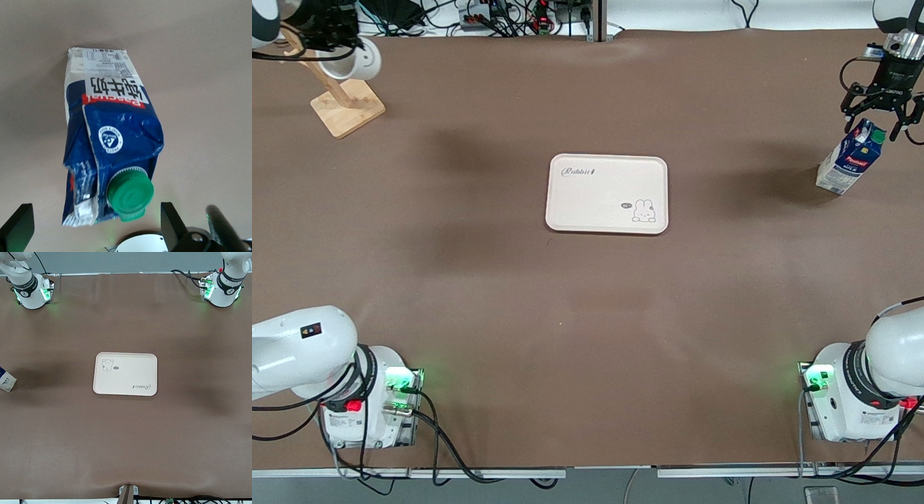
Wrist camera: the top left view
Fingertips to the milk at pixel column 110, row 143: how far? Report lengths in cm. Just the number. 5.8
